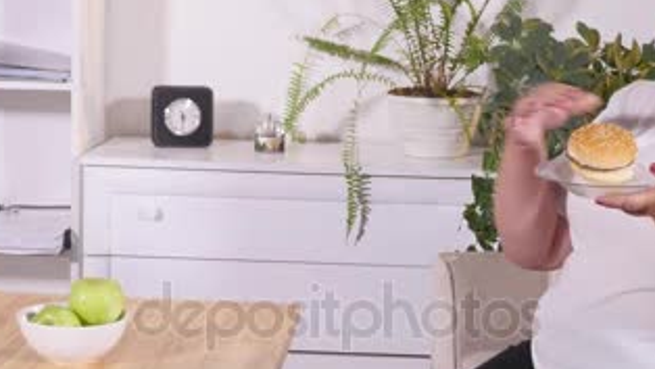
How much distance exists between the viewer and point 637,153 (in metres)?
1.86

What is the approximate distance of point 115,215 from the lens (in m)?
3.06

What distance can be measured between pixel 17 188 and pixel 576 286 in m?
1.83

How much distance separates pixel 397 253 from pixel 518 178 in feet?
3.40

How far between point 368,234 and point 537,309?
86 cm

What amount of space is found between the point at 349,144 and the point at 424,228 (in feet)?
0.89

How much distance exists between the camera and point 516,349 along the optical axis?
212 cm

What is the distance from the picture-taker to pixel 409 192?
303 centimetres

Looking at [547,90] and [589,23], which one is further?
[589,23]

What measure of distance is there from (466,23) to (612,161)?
1.62m

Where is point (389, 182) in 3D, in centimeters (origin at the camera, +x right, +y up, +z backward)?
(13, 0, -302)

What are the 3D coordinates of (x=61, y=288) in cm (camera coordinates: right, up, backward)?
(-64, -25, -351)

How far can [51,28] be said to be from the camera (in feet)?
11.1

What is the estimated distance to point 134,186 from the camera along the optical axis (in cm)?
305

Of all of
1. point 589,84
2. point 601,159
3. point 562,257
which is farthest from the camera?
point 589,84

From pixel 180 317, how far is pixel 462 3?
130cm

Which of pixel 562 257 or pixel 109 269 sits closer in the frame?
pixel 562 257

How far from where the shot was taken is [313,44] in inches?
128

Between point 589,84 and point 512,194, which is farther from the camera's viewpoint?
point 589,84

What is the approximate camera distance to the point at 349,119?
3.41 m

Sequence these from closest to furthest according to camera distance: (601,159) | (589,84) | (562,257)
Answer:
1. (601,159)
2. (562,257)
3. (589,84)

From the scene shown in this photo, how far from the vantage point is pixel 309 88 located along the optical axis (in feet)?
11.1

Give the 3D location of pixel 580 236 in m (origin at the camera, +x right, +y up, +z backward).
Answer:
(0.35, -0.07, -1.99)
